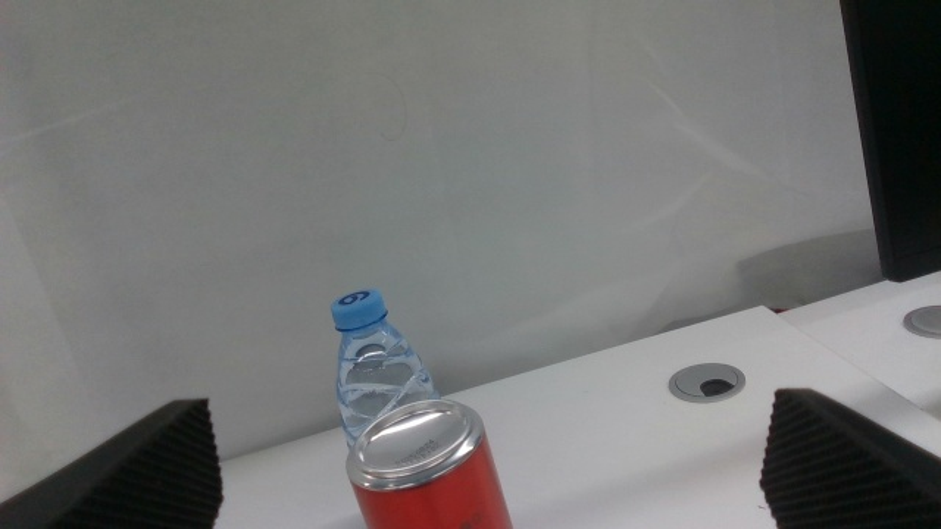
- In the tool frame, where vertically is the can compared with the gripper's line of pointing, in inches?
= down 4.4
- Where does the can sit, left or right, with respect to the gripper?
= left
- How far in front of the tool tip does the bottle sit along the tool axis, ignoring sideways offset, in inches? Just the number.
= 10.0
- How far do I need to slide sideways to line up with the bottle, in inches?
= left 2.4
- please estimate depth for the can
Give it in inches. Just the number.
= 11.5
